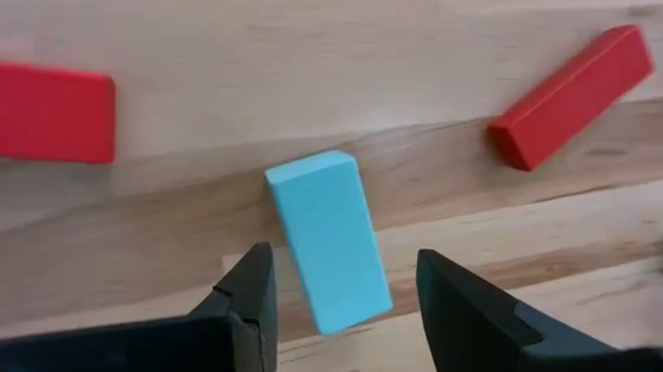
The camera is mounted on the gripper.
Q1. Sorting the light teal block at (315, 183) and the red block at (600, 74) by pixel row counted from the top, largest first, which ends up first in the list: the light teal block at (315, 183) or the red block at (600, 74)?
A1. the light teal block

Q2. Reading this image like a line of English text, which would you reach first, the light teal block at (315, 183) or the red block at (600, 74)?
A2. the light teal block

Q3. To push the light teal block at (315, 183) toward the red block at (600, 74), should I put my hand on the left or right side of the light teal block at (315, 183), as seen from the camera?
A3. left

